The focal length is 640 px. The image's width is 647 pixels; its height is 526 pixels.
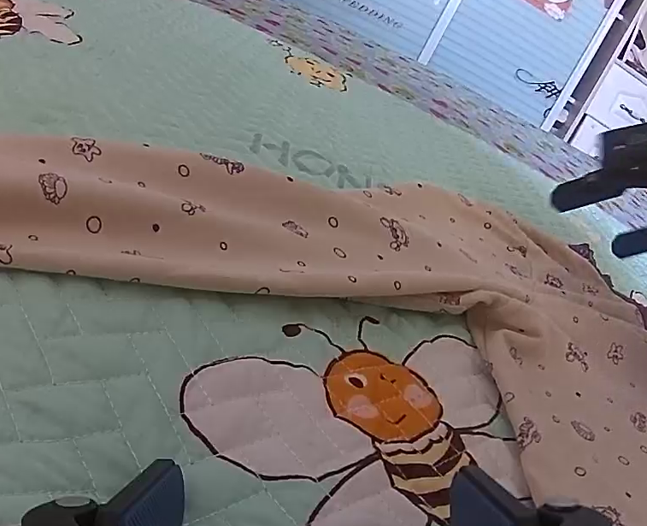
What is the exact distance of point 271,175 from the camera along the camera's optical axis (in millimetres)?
294

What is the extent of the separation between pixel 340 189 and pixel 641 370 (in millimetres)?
209

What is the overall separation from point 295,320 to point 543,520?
0.487 ft

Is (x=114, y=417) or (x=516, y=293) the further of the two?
(x=516, y=293)

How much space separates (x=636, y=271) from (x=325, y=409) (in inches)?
21.29

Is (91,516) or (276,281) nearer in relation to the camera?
(91,516)

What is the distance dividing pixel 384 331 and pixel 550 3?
2263 mm

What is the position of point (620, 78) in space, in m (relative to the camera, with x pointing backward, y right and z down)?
(-2.187, 1.129, -0.727)

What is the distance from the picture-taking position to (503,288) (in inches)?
12.00

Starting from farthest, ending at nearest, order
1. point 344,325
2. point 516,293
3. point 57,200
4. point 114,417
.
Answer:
1. point 516,293
2. point 344,325
3. point 57,200
4. point 114,417

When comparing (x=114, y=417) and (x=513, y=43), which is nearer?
(x=114, y=417)

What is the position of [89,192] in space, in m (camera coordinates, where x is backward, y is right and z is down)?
(-0.214, -0.082, -0.026)

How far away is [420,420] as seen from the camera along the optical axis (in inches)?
8.57

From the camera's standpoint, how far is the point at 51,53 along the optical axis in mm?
361

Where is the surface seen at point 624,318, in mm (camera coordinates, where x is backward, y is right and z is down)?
(-397, 204, 34)

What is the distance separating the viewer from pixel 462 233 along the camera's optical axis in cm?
40.0

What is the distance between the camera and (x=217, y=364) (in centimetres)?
19.2

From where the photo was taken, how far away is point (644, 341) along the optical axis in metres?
0.37

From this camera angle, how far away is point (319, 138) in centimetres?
44.7

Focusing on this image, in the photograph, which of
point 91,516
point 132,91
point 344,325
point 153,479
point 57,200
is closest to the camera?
point 91,516

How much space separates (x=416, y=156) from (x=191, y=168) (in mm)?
309

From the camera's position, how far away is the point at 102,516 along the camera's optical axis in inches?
3.87

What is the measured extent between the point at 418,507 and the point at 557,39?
2364mm
